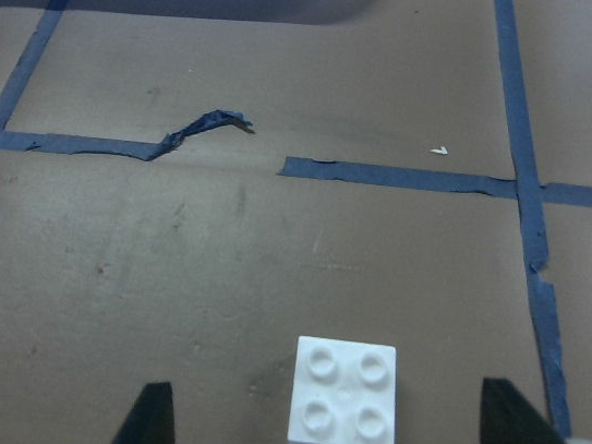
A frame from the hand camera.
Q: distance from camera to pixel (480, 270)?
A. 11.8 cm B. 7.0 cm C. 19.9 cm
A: C.
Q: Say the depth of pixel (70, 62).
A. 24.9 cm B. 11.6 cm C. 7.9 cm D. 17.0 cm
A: A.
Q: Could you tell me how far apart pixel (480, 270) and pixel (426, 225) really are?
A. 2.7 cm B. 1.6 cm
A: A.
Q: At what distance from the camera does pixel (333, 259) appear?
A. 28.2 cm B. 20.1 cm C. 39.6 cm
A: B.
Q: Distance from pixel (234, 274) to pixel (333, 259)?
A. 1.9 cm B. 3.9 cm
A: B.
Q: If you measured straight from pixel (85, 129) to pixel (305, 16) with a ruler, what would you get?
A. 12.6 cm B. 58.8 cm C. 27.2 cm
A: A.
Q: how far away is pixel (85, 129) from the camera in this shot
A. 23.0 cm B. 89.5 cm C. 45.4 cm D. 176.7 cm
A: A.
